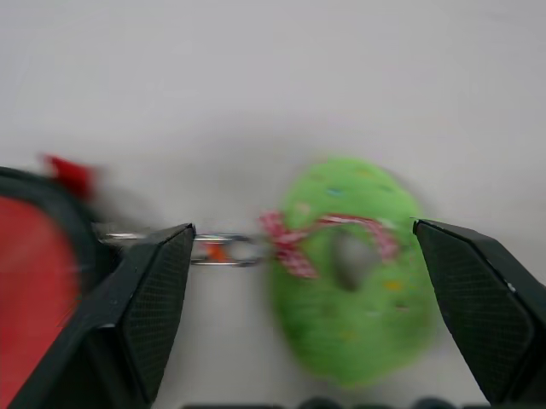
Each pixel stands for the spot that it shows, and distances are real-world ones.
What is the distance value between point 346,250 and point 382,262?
1.3cm

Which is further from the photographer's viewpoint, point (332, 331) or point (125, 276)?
point (332, 331)

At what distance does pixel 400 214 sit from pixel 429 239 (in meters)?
0.029

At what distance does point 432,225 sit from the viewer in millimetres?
96

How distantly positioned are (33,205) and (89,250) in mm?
32

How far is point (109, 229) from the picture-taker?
13.1cm

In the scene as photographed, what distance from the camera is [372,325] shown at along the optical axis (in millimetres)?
113

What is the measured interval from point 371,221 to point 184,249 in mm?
69

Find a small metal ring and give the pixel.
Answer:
(221,250)

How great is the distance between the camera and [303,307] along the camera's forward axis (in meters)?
0.117

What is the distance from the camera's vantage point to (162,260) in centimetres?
7.6

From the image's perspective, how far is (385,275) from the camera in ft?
0.388

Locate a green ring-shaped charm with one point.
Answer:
(350, 273)

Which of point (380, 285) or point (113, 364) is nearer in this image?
point (113, 364)

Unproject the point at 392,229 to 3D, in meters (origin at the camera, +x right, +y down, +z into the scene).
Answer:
(0.045, 0.009, 0.122)

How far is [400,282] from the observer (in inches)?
4.59

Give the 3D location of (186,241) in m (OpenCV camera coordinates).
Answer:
(-0.024, 0.011, 0.097)

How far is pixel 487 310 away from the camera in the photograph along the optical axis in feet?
0.228

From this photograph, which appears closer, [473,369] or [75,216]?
[473,369]
